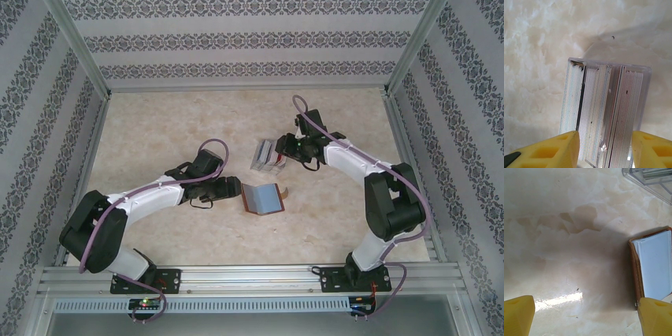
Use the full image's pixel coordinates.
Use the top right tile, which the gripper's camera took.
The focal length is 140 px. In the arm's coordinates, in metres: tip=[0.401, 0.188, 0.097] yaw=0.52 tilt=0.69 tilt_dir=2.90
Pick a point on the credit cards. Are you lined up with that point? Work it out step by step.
Credit cards: pixel (598, 105)
Going straight down, the gripper lands at: (616, 130)
Offset right in the picture ≈ -0.017 m
Offset up in the picture ≈ 0.019 m
Picture right, in the arm's axes = (cos(yaw), sin(yaw)) = (cos(0.52), sin(0.52)) = (0.868, 0.497)
Picture up, in the arm's axes = (-sin(yaw), cos(yaw)) = (-0.497, 0.868)
Move = offset right × picture right + offset up × picture up = -0.017 × (0.868, 0.497) + 0.019 × (-0.497, 0.868) = (-0.024, 0.008) m
New position = tip + move = (0.401, 0.188) + (-0.024, 0.008) = (0.377, 0.196) m
Distance to move = √((-0.024)² + 0.008²) = 0.025 m
Lined up (within 0.02 m)? 0.025 ≥ 0.02, so no
